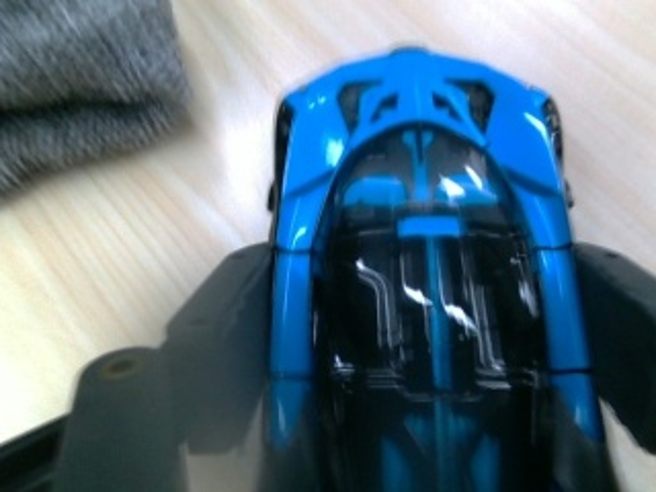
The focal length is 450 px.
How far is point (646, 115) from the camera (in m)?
0.135
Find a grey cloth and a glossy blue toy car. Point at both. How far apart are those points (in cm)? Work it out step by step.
Grey cloth: at (66, 87), depth ≈ 10.3 cm
Glossy blue toy car: at (431, 363), depth ≈ 7.6 cm
Gap in the image plane ≈ 10.0 cm
Depth gap = 10.3 − 7.6 = 2.7 cm
Total distance = √(gap in the image plane² + depth gap²) = √(10.0² + 2.7²) = 10.4 cm
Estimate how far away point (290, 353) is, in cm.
7.8
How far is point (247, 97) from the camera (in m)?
0.135
